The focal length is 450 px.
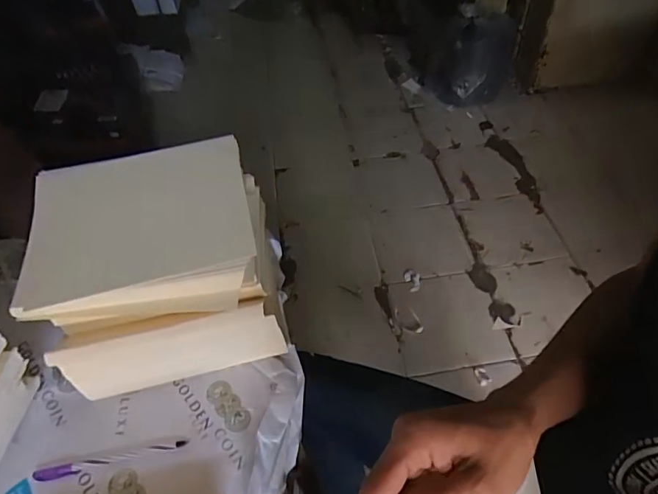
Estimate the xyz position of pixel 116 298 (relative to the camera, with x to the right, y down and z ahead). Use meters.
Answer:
(-0.202, 0.050, 0.444)

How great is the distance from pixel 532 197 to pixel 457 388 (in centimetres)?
84.2

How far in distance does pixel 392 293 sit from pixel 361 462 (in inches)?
28.38

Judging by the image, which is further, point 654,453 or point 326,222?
point 326,222

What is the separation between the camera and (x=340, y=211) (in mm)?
1554

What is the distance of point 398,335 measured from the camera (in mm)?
1273

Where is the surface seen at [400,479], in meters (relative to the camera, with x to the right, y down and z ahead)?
(0.042, 0.135, 0.258)

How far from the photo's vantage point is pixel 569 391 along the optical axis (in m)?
0.315

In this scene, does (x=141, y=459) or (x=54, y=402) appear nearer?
(x=141, y=459)

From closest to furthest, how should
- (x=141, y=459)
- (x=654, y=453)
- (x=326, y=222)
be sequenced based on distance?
(x=654, y=453) < (x=141, y=459) < (x=326, y=222)

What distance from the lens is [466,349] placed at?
1231 millimetres

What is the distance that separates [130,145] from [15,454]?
4.113ft

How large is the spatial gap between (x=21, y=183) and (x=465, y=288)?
1463mm

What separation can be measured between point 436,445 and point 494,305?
1140 millimetres

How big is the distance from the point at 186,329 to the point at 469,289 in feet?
3.462

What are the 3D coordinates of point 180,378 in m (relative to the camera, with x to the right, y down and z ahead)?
(-0.164, 0.146, 0.509)

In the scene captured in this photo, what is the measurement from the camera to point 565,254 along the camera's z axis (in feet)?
4.712

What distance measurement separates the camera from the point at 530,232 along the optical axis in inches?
59.57

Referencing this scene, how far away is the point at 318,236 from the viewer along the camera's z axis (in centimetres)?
156.5

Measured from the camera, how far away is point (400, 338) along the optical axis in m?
1.265

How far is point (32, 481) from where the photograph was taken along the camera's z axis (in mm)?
455

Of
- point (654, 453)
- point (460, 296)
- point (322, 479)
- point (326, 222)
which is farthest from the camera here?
point (326, 222)
